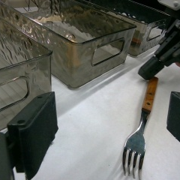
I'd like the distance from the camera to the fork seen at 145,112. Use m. 0.220
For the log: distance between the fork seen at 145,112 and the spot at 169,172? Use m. 0.078
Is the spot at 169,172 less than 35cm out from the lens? yes
